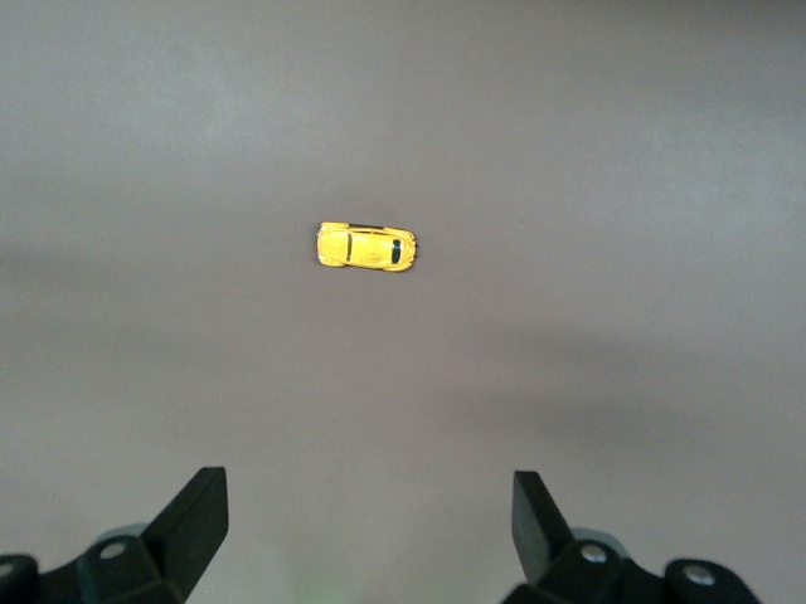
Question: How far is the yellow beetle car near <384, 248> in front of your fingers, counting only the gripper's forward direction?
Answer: 35.9 centimeters

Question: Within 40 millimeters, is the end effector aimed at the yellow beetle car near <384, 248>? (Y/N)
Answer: N

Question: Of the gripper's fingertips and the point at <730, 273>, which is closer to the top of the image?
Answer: the point at <730, 273>

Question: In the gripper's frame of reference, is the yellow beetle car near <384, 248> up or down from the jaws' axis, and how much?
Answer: up 7.7 centimeters

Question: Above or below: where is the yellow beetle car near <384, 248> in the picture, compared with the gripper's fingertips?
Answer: above

